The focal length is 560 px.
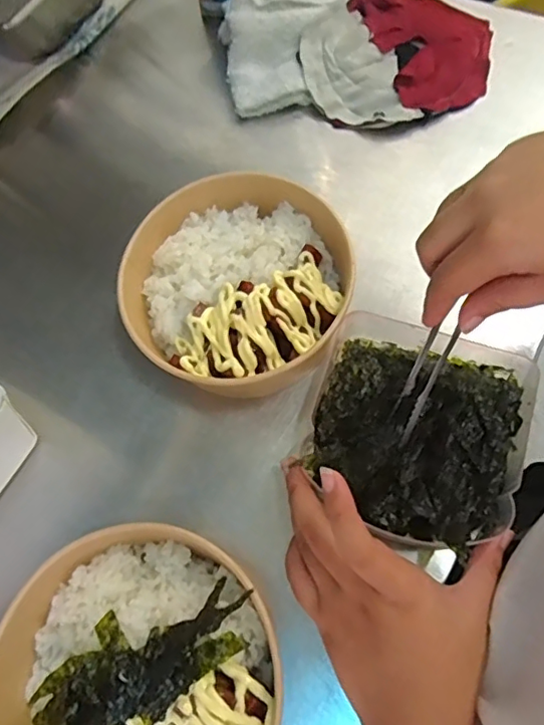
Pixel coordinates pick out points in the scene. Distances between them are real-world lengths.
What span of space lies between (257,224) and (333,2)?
240 mm

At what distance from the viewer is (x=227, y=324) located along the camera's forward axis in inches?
12.98

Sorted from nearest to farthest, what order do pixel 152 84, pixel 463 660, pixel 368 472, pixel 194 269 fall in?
pixel 463 660 < pixel 368 472 < pixel 194 269 < pixel 152 84

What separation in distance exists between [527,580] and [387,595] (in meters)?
0.077

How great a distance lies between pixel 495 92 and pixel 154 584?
1.419ft

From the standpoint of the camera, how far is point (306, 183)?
435 mm

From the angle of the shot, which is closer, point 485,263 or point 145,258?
point 485,263

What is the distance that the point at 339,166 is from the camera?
430mm

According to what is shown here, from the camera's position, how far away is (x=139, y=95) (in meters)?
0.604

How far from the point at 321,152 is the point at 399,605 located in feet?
1.083

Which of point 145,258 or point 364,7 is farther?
point 364,7

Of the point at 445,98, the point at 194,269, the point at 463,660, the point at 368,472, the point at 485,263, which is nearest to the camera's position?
the point at 485,263

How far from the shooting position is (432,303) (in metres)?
0.275

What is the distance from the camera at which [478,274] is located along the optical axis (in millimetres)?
242

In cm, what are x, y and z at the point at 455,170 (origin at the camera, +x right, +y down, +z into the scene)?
(13.7, -14.4, 41.9)

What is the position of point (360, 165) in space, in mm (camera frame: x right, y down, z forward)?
(68, -151, 428)

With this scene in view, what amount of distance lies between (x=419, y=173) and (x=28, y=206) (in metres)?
0.390

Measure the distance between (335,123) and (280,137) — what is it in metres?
0.045

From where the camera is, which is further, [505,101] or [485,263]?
[505,101]

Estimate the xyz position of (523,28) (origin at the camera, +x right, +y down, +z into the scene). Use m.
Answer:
(0.210, -0.278, 0.467)

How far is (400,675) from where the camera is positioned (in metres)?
0.270

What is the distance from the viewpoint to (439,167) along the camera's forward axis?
42.3 centimetres

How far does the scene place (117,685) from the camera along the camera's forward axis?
26.2 centimetres
